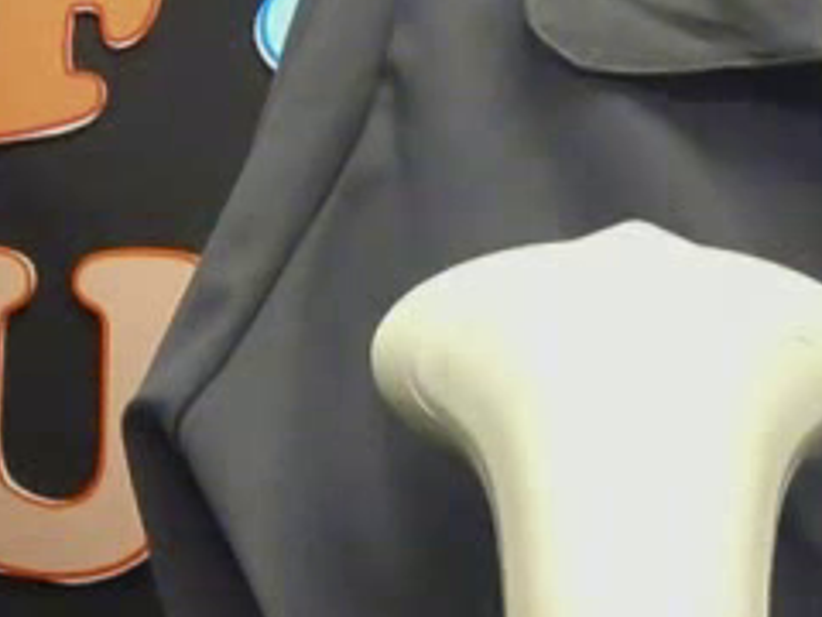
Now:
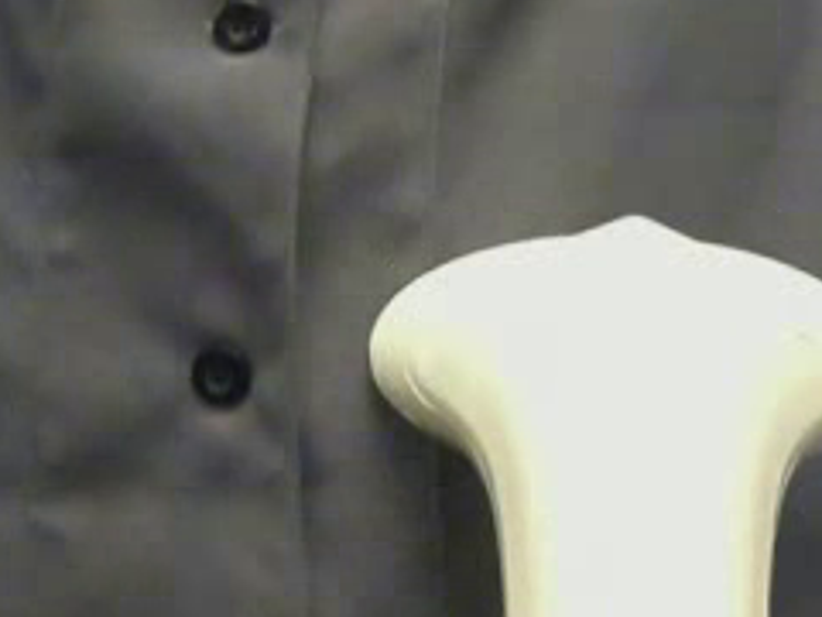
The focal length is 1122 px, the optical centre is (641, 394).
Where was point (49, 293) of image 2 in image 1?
out of view
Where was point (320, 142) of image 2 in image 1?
out of view
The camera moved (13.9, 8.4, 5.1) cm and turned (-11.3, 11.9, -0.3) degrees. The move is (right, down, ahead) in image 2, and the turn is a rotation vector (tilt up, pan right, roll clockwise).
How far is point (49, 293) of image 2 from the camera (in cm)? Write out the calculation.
Same point in image 1: out of view, so can't triangulate
Depth by eye ≈ 25.3 cm
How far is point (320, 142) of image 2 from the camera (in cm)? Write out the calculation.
Same point in image 1: out of view, so can't triangulate
Depth by eye ≈ 27.2 cm
